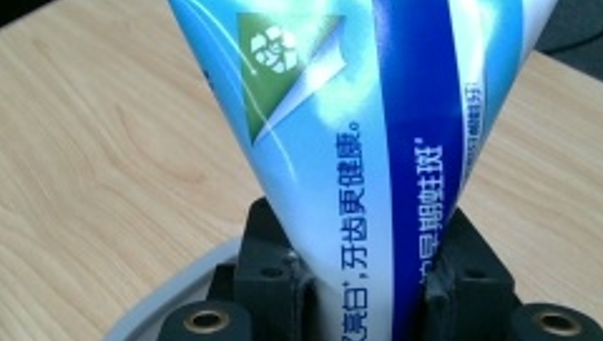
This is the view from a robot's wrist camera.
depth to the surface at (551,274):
10.9 inches.
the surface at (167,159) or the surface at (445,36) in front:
The surface at (445,36).
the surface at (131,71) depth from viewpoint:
15.7 inches.
